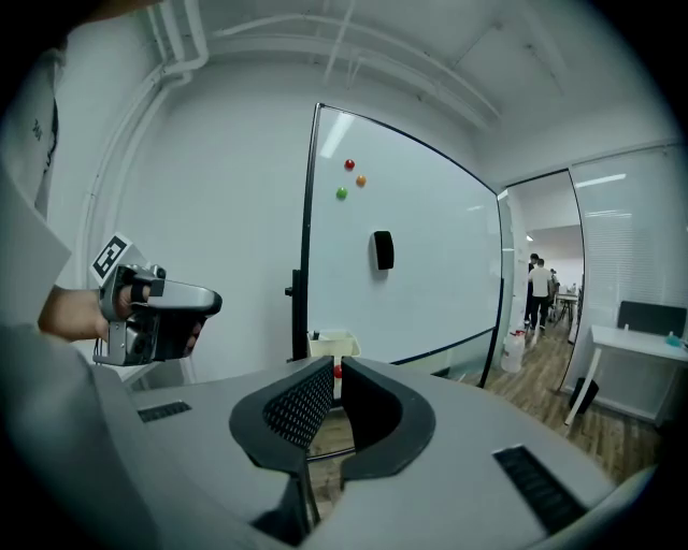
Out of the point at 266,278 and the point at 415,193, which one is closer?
the point at 415,193

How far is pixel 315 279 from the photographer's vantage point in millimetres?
429

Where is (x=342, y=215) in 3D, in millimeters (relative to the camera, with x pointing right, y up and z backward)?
(-5, 172, -444)

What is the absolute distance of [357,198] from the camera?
0.456 m

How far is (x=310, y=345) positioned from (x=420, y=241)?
495 millimetres

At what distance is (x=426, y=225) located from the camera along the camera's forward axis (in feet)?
1.811

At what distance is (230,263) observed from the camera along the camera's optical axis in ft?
2.885

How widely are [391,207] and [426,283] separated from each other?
0.981ft

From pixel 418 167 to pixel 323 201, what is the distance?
1.406ft

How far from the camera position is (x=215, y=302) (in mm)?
156

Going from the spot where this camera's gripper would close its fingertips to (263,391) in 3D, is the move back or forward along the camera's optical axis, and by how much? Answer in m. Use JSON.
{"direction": "back", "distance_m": 0.047}

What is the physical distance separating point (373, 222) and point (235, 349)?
1119mm

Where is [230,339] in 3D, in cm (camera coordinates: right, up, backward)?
(-74.1, -42.0, -89.3)

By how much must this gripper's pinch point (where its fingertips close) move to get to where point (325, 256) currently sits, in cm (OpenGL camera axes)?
(-4.5, 10.6, -32.8)

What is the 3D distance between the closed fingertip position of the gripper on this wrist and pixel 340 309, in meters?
0.354

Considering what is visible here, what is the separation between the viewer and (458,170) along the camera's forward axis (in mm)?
625

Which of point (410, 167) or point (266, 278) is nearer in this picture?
point (410, 167)

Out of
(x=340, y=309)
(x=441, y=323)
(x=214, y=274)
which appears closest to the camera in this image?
(x=340, y=309)

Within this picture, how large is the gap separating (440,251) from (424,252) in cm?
9.4

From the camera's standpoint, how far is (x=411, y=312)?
0.548 m

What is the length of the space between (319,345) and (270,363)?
0.847 meters

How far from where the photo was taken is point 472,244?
2.182ft

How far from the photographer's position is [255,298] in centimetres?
93.2

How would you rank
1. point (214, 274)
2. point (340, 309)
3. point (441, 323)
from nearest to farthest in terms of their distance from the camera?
point (340, 309), point (441, 323), point (214, 274)

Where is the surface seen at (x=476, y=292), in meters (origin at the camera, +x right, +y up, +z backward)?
(0.682, -0.088, -0.698)

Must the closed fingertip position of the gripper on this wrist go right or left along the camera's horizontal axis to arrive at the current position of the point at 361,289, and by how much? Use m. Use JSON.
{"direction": "right", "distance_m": 0.059}

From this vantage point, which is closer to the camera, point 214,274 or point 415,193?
point 415,193
